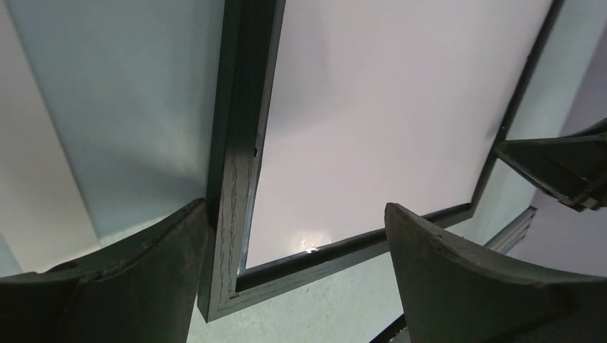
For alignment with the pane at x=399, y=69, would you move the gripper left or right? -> Horizontally, the pane at x=399, y=69 is offset from the gripper to the right.
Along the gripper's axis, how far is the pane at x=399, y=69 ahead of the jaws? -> The fingertips would come level with the pane at x=399, y=69 after a forward move of 3.9 in.
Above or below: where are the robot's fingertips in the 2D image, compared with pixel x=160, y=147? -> In the 2D image, the robot's fingertips are below pixel x=160, y=147.
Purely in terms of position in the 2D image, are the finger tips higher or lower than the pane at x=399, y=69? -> In the 2D image, the finger tips appear lower than the pane at x=399, y=69.
